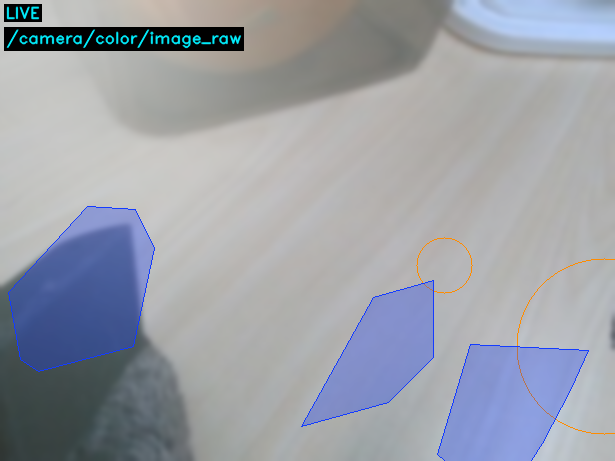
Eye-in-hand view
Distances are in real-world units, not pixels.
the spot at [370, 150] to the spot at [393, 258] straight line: 6.8 cm
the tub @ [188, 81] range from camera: 23.2 cm
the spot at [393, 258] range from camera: 22.3 cm
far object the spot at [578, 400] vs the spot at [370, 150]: the spot at [370, 150]
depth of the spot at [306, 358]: 19.0 cm
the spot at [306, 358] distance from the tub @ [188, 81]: 13.3 cm
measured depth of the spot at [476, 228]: 24.1 cm
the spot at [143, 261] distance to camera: 20.6 cm
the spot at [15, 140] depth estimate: 23.4 cm
